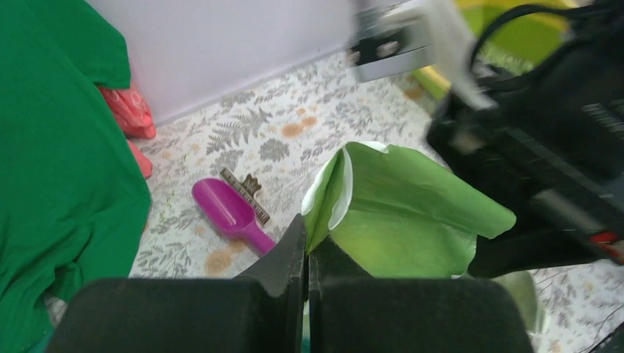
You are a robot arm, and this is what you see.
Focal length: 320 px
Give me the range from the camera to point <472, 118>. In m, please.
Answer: approximately 0.132 m
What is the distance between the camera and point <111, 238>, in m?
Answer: approximately 0.498 m
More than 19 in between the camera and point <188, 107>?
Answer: yes
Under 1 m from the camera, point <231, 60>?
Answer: yes
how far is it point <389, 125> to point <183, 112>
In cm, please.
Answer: approximately 44.4 cm
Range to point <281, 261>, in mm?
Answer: approximately 88 mm
